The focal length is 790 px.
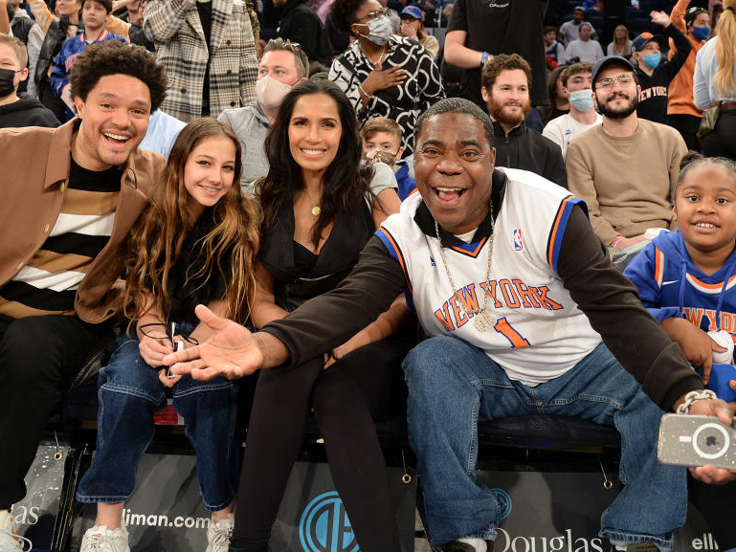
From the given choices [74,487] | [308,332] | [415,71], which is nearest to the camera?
[308,332]

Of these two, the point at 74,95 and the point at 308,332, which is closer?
the point at 308,332

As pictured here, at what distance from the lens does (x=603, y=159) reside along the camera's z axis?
13.7 ft

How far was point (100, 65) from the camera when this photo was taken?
281 centimetres

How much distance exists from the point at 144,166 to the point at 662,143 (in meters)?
2.73

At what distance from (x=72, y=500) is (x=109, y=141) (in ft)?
4.05

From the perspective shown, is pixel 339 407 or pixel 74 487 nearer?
pixel 339 407

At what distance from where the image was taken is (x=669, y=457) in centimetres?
183

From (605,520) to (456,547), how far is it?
0.45 m

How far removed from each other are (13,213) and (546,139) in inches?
105

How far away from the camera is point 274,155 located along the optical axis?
2.93 meters

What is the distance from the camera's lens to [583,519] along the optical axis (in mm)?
2552

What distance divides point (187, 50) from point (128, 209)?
2453 mm

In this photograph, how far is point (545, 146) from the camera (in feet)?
13.5

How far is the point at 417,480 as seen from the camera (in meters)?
2.63

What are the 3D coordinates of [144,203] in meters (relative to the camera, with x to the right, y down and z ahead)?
(-0.78, -0.25, 2.75)

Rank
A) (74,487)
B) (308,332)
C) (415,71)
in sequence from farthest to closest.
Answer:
(415,71)
(74,487)
(308,332)

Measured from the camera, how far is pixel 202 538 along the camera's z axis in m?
2.61

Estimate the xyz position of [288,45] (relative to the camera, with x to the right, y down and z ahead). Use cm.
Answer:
(-41, -119, 408)

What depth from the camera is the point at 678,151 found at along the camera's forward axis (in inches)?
165

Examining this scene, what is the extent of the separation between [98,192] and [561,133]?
306cm

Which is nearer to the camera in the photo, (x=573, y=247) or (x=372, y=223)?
(x=573, y=247)

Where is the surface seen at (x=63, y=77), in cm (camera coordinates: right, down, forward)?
(-216, -141, 558)
